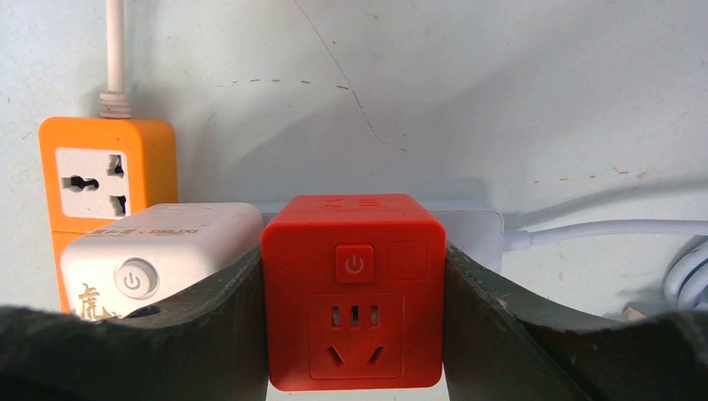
Q1. Between the white power strip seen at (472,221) and the red cube socket, which would min() with key set to pixel x return, the red cube socket or the white power strip?
(A) the red cube socket
(B) the white power strip
A1. A

Q2. If the robot exchanged the positions of the red cube socket and the white socket block seen at (134,262), would the white socket block seen at (134,262) appear on the right or left of the red cube socket?
(A) right
(B) left
A2. A

Q3. From the camera's view, which side of the white socket block seen at (134,262) should I push, left or right, to slide it toward the white power strip?
(A) right
(B) left
A3. B

